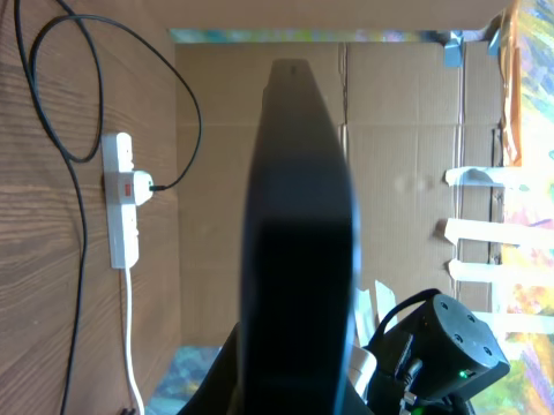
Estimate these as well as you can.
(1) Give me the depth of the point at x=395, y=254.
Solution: around 102 cm
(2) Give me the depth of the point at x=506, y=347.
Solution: around 105 cm
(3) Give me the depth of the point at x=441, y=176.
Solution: around 100 cm
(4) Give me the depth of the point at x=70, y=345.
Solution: around 44 cm
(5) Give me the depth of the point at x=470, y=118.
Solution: around 98 cm
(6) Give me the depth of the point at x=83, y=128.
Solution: around 48 cm
